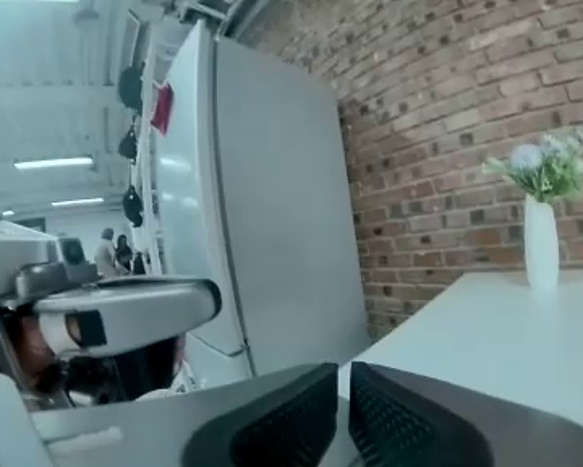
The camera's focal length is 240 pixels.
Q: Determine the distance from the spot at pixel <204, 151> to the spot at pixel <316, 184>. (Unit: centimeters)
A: 38.9 cm
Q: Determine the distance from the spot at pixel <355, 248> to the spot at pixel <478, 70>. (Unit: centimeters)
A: 78.4 cm
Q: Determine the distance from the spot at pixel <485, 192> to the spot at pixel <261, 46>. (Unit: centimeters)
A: 172.5 cm
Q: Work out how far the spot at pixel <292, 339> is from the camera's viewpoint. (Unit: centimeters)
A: 68.9 cm
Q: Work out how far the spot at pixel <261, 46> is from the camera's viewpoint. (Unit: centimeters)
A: 153.1 cm
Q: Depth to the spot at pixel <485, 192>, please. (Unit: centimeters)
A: 59.4 cm
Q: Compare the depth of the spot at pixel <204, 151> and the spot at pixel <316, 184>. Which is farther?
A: the spot at pixel <316, 184>
